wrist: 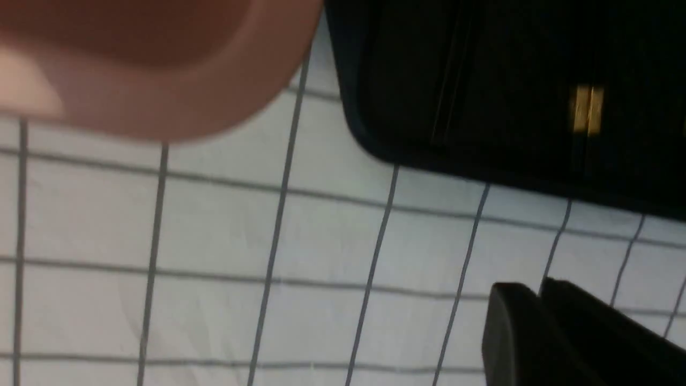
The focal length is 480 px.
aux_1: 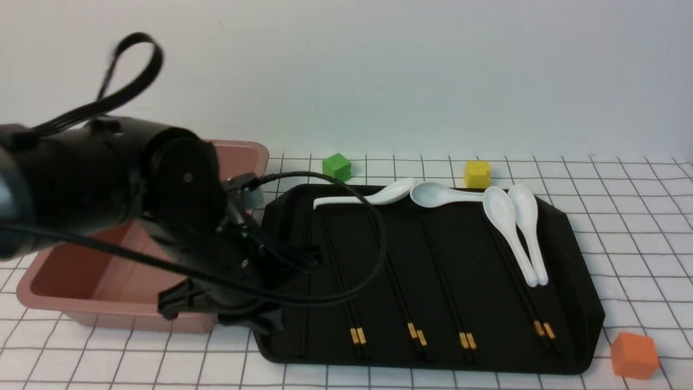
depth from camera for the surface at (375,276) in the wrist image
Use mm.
Somewhere near 238 millimetres.

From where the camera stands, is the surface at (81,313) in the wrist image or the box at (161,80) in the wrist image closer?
The box at (161,80) in the wrist image.

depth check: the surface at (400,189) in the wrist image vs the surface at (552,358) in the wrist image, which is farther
Farther: the surface at (400,189) in the wrist image

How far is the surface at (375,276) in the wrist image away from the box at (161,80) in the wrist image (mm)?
156 millimetres

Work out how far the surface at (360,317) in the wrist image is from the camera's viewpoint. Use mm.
241 millimetres.

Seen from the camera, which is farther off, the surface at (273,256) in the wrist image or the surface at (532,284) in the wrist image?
I think the surface at (532,284) in the wrist image.

